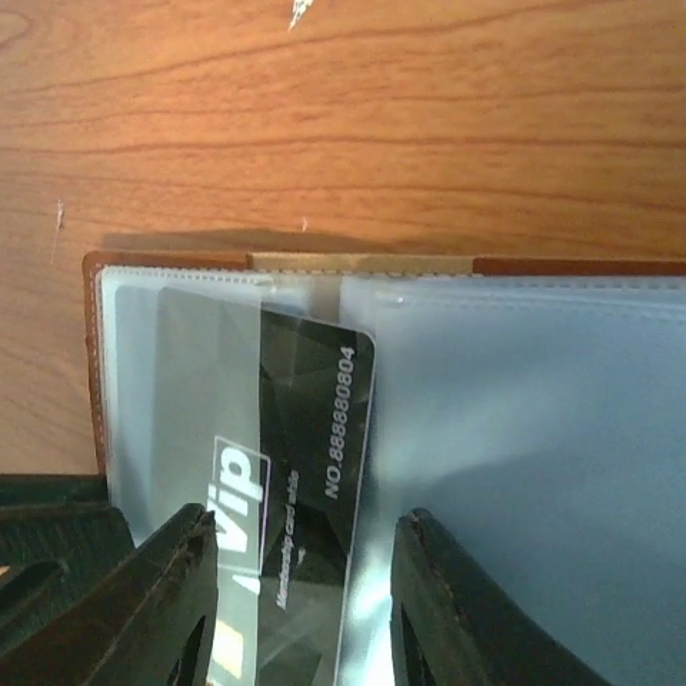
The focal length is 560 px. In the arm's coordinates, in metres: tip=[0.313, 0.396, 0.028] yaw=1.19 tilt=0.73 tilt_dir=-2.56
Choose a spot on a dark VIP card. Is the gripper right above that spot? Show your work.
Dark VIP card: at (262, 392)
Spot straight below the gripper: (325, 523)
Gap right in the image ≈ -0.014 m
Gap up in the image ≈ 0.022 m
Image right, in the arm's axes = (cos(yaw), sin(yaw)) = (cos(1.19), sin(1.19)) = (0.372, 0.928)
Image up, in the arm's axes = (-sin(yaw), cos(yaw)) = (-0.928, 0.372)
Move = gap right × image right + gap up × image up = -0.014 × (0.372, 0.928) + 0.022 × (-0.928, 0.372) = (-0.026, -0.005) m
Goal = tip + move = (0.313, 0.396) + (-0.026, -0.005) = (0.287, 0.391) m
Distance to move = √((-0.026)² + (-0.005)²) = 0.026 m
Lined up (within 0.02 m)? 0.026 ≥ 0.02, so no
